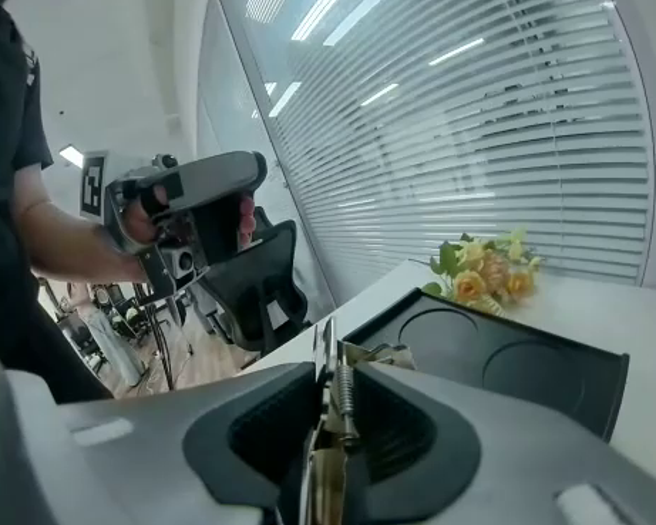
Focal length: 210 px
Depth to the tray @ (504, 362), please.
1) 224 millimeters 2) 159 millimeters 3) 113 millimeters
2
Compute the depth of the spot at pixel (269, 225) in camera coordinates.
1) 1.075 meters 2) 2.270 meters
1
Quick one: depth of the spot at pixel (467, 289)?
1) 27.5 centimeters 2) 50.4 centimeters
1
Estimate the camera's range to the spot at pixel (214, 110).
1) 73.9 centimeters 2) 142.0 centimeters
2
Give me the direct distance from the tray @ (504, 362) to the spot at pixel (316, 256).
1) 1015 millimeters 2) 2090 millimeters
1
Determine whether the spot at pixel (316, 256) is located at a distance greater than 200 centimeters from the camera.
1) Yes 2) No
2
